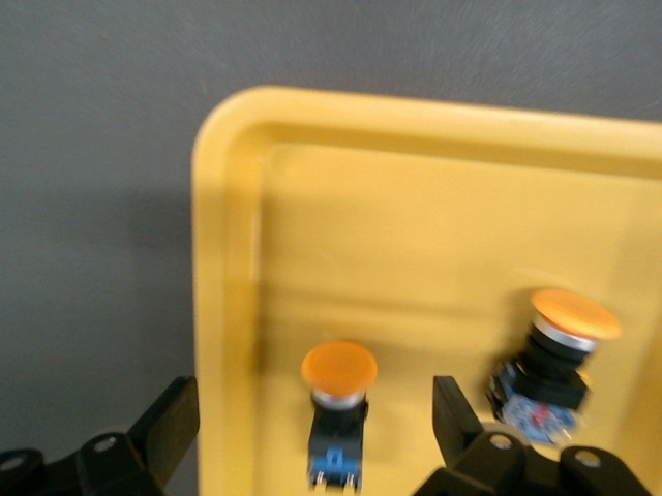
Operator: Give your best guess for how wide the yellow button at (338, 367) is. Report lengths in cm. Round it. Don't use digits.
Robot: Four centimetres.
Operator: Say how far the yellow button at (338, 367) is from the yellow tray at (398, 226). Report lengths in cm. Round it. Don't use digits.
Robot: Eight centimetres.
